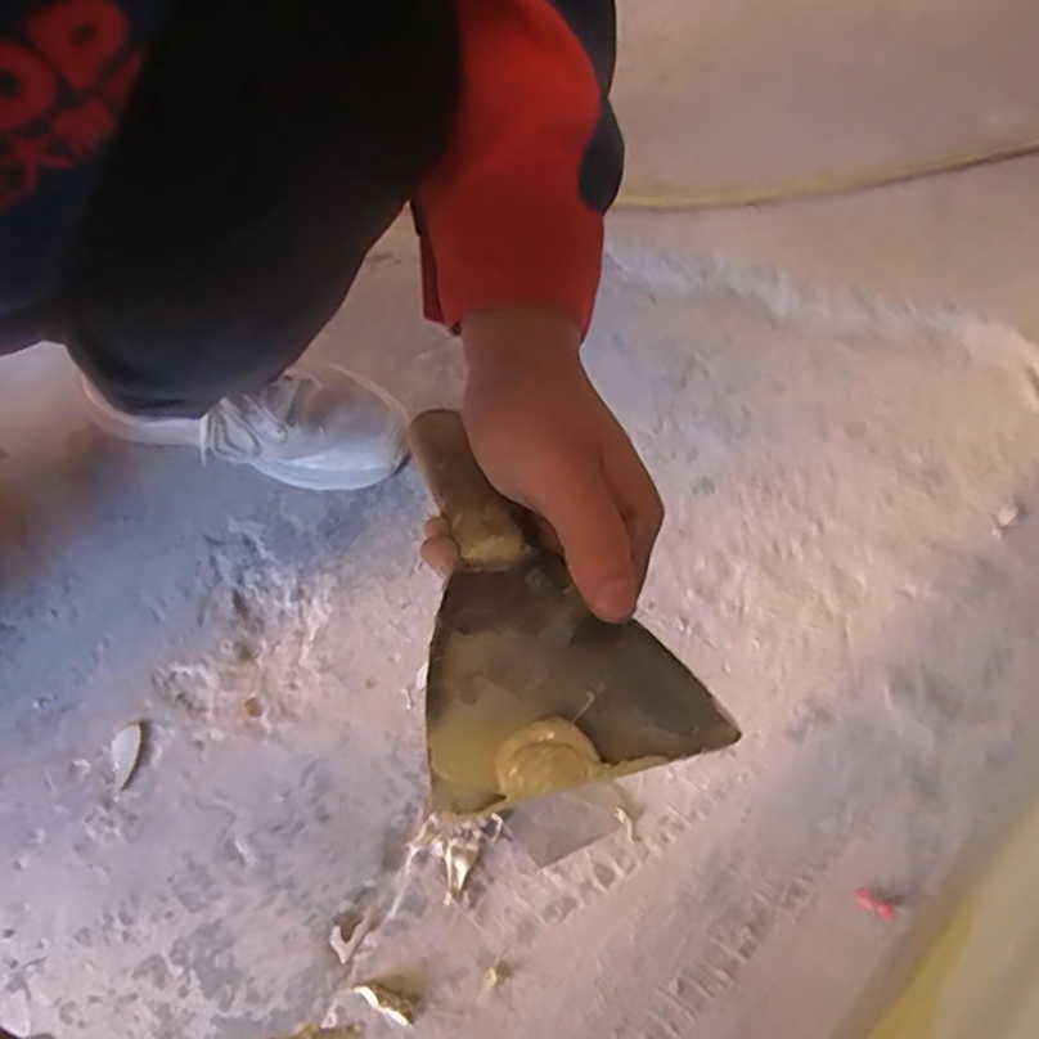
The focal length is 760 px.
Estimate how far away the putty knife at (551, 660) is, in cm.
28.5
